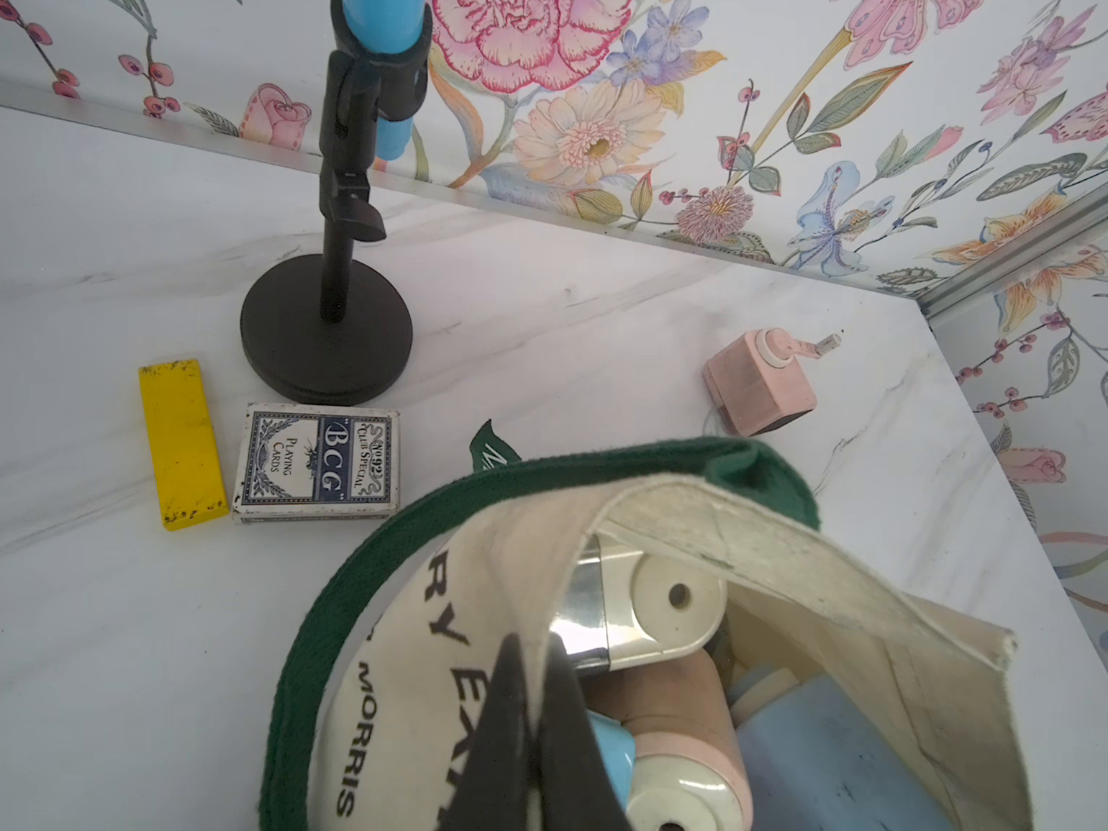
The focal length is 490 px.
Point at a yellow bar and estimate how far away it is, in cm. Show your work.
Pixel: (179, 443)
Opposite edges: (166, 363), (197, 523)
Apparent size = sqrt((197 - 166)**2 + (523 - 363)**2) = 163 px
Actual size ~ 9.2 cm
Distance = focal length * actual size / apparent size = 490 * 9.2 / 163 = 27.7 cm
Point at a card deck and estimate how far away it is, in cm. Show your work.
Pixel: (316, 465)
Opposite edges: (315, 406), (315, 517)
Apparent size = 517 - 406 = 111 px
Actual size ~ 6.4 cm
Distance = focal length * actual size / apparent size = 490 * 6.4 / 111 = 28.3 cm
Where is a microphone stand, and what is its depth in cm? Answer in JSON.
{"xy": [327, 334], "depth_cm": 32.6}
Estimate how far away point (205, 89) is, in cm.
37.0
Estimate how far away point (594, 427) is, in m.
0.397
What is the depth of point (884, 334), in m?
0.641
